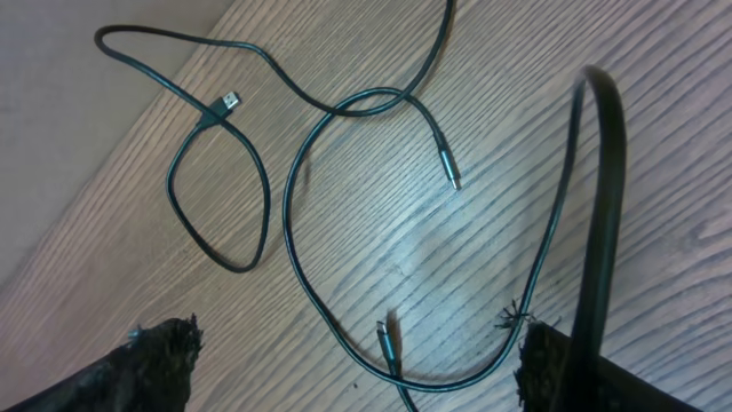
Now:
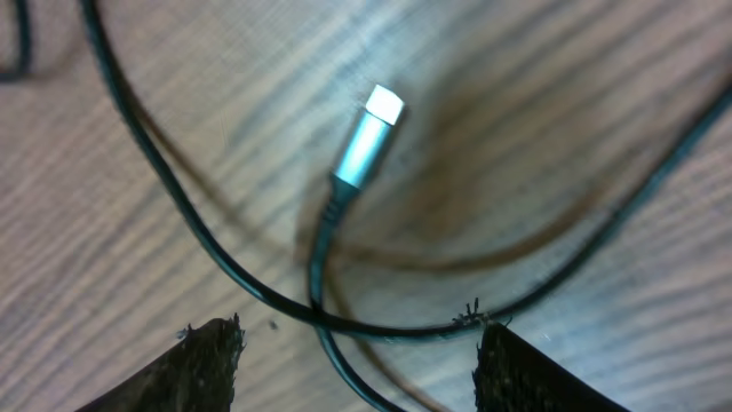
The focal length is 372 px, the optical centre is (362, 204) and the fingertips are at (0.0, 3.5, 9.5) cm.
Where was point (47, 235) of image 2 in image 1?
[244, 342]
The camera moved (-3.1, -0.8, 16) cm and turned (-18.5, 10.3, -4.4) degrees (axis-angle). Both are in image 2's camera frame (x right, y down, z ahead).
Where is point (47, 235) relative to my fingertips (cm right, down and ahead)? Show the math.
Match in image 1: (244, 342)
Lens distortion: small
Without the rotation = (244, 342) rotated by (18.5, -10.3, 4.4) degrees = (169, 209)
Parallax in x = 169 - 47 = 122 px
Pixels from centre = 169 - 362 = -193 px
Depth = (focal length * move right - pixels from centre * move ahead) / parallax = (372 * (-3.1) - (-193) * 16) / 122 = (-1153.2 - (-3088)) / 122 = 1934.8 / 122 = 15.9 cm
Right of the camera ~ -13.7 cm
Down from the camera ~ 1.3 cm
From the fingertips = (right, down, depth) - fingertips = (-13.7, 1.3, 15.9) - (0.0, 3.5, 9.5) = (-13.7, -2.2, 6.4) cm
Between the fingers? no
